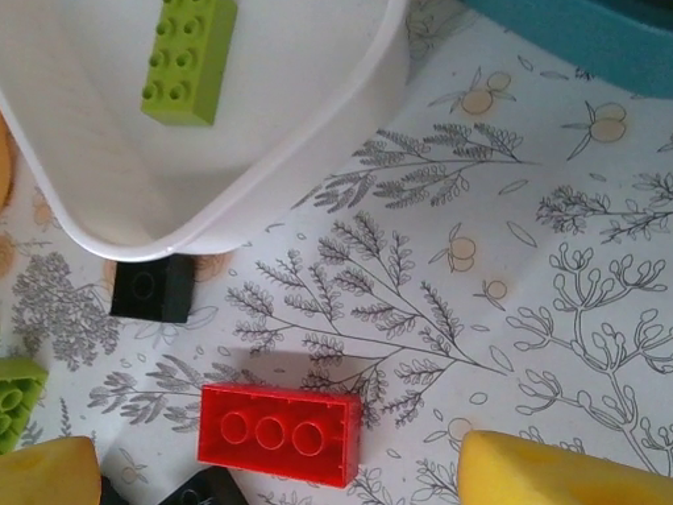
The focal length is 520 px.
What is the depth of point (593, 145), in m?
0.188
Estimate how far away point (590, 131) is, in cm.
18.9
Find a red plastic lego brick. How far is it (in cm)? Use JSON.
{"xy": [299, 435], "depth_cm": 19.8}
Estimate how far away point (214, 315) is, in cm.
24.5
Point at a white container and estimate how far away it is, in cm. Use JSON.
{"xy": [55, 21], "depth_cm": 30.6}
